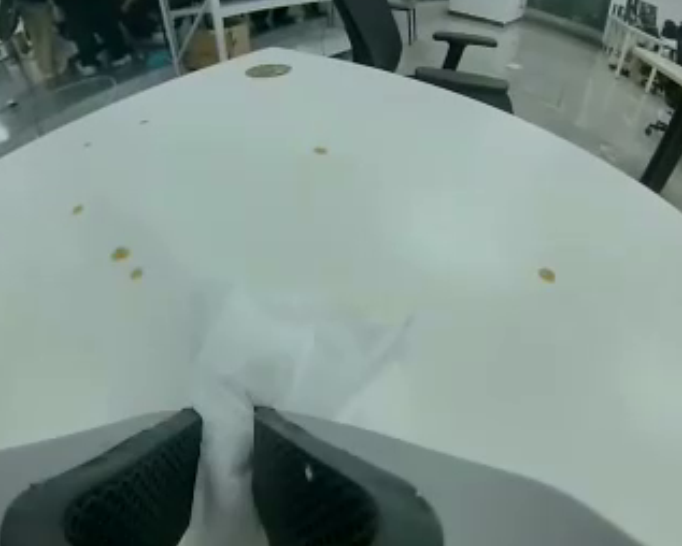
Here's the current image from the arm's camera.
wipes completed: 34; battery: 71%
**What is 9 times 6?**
54

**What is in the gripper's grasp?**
A thin white tissue or cloth

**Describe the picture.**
A gripper with dark fingers holds a thin white tissue or cloth over a white table with small brownish-yellow spots, with an office chair and other furniture in the background.

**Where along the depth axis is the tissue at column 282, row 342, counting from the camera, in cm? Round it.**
13

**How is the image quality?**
The image is somewhat soft and blurry, with a slight greenish tint.

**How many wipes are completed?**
34 wipes

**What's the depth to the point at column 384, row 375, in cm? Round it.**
13

